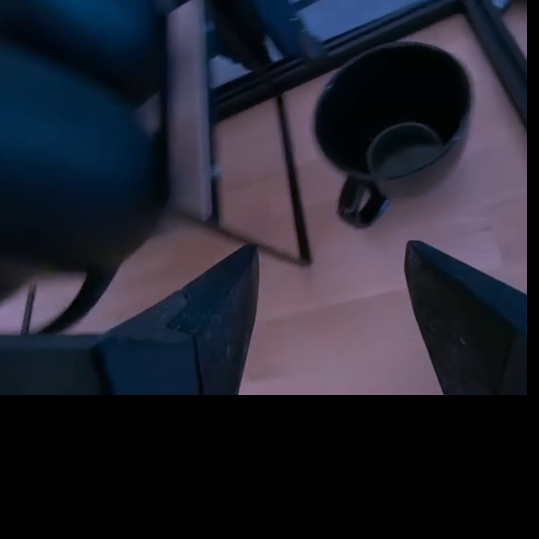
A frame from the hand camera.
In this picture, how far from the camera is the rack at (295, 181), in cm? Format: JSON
{"result_cm": 36.4}
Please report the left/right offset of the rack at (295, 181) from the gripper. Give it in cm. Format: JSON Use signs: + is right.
{"right_cm": -1.4}
